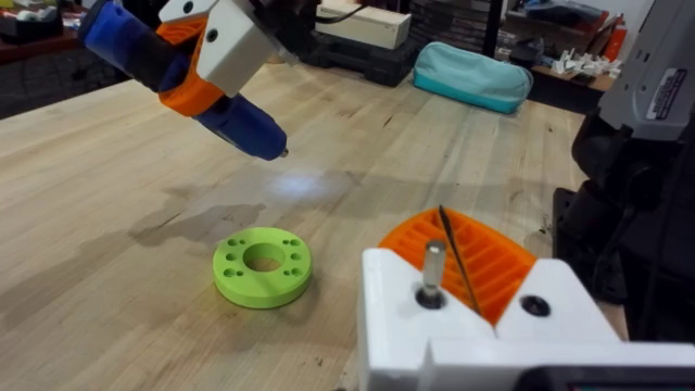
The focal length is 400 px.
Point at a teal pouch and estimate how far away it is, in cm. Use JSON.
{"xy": [472, 76], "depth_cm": 80.1}
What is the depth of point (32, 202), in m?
0.400
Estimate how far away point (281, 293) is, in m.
0.329
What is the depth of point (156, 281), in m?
0.342
